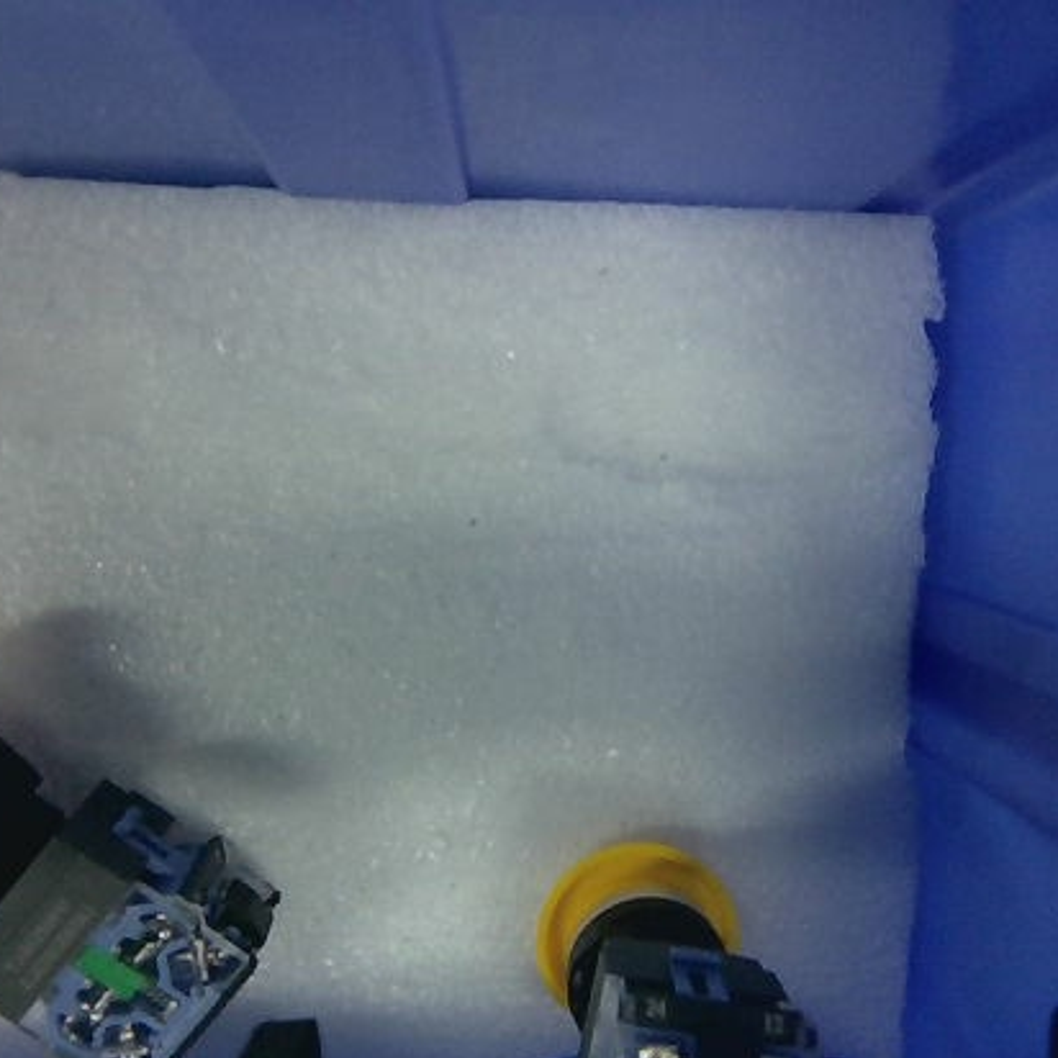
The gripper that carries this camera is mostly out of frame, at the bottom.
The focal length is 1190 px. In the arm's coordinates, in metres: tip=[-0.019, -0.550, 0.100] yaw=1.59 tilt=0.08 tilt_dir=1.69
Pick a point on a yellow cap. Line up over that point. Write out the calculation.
Yellow cap: pixel (633, 871)
Where the gripper would land: (663, 1004)
Offset right in the picture ≈ 0.001 m
Offset up in the picture ≈ 0.003 m
Picture right, in the arm's axes = (cos(yaw), sin(yaw)) = (cos(1.59), sin(1.59)) = (-0.019, 1.000)
Picture up, in the arm's axes = (-sin(yaw), cos(yaw)) = (-1.000, -0.019)
Move = offset right × picture right + offset up × picture up = 0.001 × (-0.019, 1.000) + 0.003 × (-1.000, -0.019) = (-0.003, 0.001) m
Target = tip + move = (-0.019, -0.550) + (-0.003, 0.001) = (-0.022, -0.549) m
Distance to move = √((-0.003)² + 0.001²) = 0.003 m
Lined up before the move (within 0.02 m)? 0.003 < 0.02, so yes
